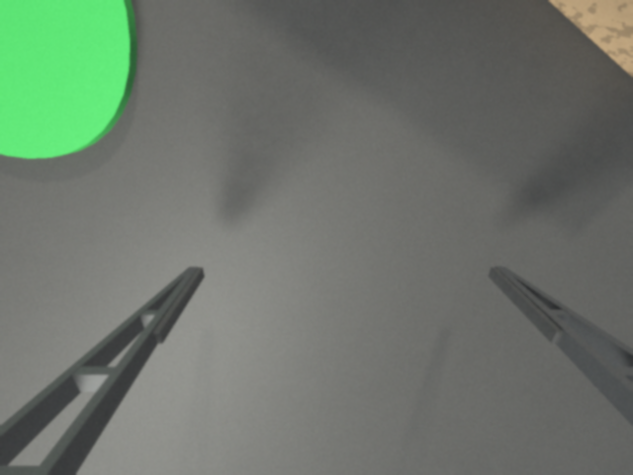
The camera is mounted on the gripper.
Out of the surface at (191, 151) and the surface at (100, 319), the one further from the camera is the surface at (100, 319).
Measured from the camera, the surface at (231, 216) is 4.4 inches away.
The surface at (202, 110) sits 3.8 inches from the camera.
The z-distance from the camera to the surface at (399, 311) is 5.1 inches.
